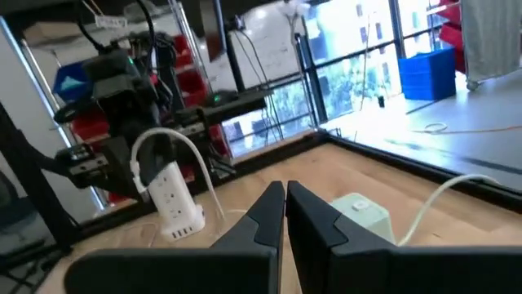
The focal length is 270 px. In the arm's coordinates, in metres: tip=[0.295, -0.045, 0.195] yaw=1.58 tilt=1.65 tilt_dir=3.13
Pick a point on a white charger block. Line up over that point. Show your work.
White charger block: at (357, 207)
Where the gripper would land: below the picture
Offset right in the picture ≈ 0.067 m
Offset up in the picture ≈ 0.166 m
Picture right, in the arm's axes = (cos(yaw), sin(yaw)) = (cos(1.58), sin(1.58)) = (-0.009, 1.000)
Picture up, in the arm's axes = (-sin(yaw), cos(yaw)) = (-1.000, -0.009)
Move = offset right * picture right + offset up * picture up = 0.067 * (-0.009, 1.000) + 0.166 * (-1.000, -0.009) = (-0.167, 0.066) m
Goal = tip + move = (0.295, -0.045) + (-0.167, 0.066) = (0.128, 0.021) m
Distance to move = sqrt((-0.167)^2 + 0.066^2) = 0.180 m
Already lined up (within 0.02 m)? 0.180 >= 0.02, so no
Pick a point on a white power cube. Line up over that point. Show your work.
White power cube: at (182, 213)
Where the gripper would land: below the picture
Offset right in the picture ≈ -0.218 m
Offset up in the picture ≈ 0.357 m
Picture right, in the arm's axes = (cos(yaw), sin(yaw)) = (cos(1.58), sin(1.58)) = (-0.009, 1.000)
Picture up, in the arm's axes = (-sin(yaw), cos(yaw)) = (-1.000, -0.009)
Move = offset right * picture right + offset up * picture up = -0.218 * (-0.009, 1.000) + 0.357 * (-1.000, -0.009) = (-0.355, -0.221) m
Goal = tip + move = (0.295, -0.045) + (-0.355, -0.221) = (-0.060, -0.266) m
Distance to move = sqrt((-0.355)^2 + (-0.221)^2) = 0.418 m
Already lined up (within 0.02 m)? 0.418 >= 0.02, so no
